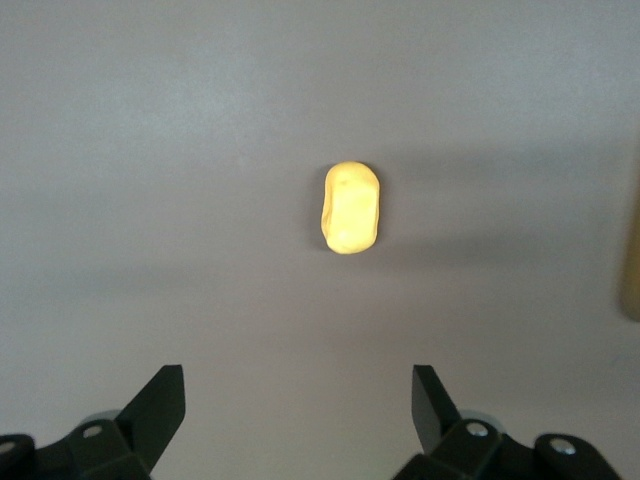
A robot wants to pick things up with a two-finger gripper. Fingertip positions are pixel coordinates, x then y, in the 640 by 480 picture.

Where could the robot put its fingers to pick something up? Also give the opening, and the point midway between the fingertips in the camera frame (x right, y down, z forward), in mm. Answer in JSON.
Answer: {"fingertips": [[312, 205], [387, 205]], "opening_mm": 75, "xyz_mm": [27, -39, 396]}

